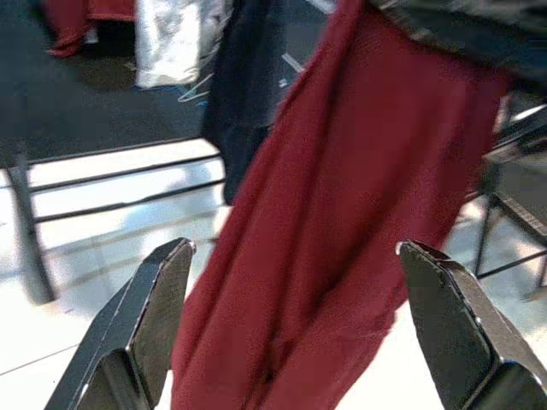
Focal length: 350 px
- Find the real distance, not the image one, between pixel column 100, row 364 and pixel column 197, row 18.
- About 63.6 centimetres.
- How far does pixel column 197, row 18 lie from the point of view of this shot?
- About 58.6 centimetres.
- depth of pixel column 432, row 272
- About 8.9 centimetres.
